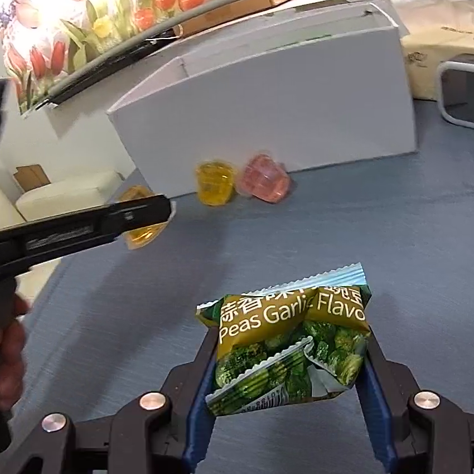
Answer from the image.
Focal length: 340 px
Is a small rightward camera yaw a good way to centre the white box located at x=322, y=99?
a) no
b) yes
b)
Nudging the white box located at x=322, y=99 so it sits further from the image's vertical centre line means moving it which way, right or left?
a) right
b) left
a)
